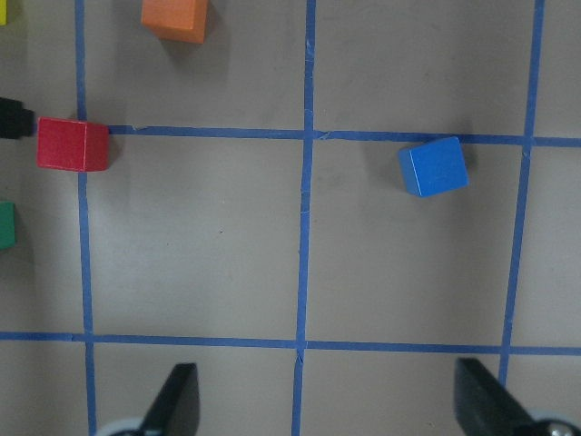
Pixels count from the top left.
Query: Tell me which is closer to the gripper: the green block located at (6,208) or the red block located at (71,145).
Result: The red block.
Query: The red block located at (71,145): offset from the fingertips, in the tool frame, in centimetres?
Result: Left 23 cm / up 11 cm / forward 26 cm.
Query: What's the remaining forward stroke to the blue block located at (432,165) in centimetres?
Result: 26 cm.
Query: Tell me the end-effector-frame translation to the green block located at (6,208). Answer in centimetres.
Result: Left 32 cm / up 4 cm / forward 30 cm.
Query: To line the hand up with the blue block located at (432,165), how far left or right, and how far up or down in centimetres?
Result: Right 12 cm / up 9 cm.
